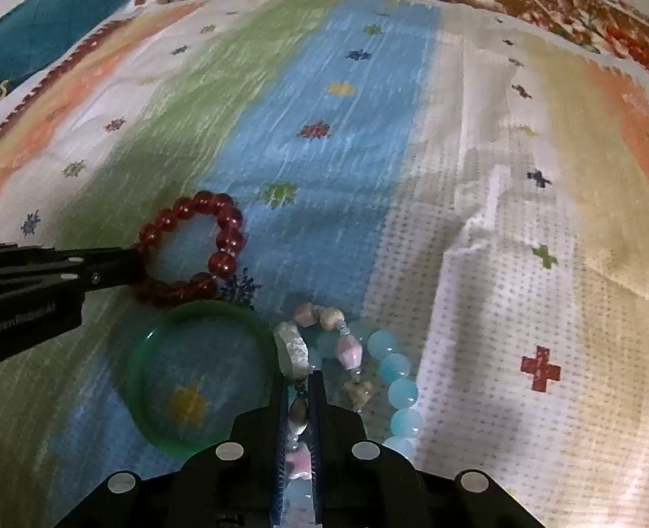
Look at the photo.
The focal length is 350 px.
Prompt: In this image, which is closer: the surface at column 344, row 18 or the surface at column 473, row 343?
1: the surface at column 344, row 18
2: the surface at column 473, row 343
Response: 2

Prompt: Please identify which of the surface at column 47, row 461 and the surface at column 146, row 69 is nearest the camera.
1: the surface at column 146, row 69
2: the surface at column 47, row 461
Response: 2

Prompt: How far is the surface at column 95, row 219 from me, looking through this camera?
1: 7.5 inches
2: 16.9 inches
3: 11.3 inches
4: 5.0 inches
Response: 1

Prompt: What's the camera depth reading for the surface at column 165, row 464?
1: 2.5 inches
2: 4.6 inches
3: 1.3 inches
4: 8.5 inches
Response: 2

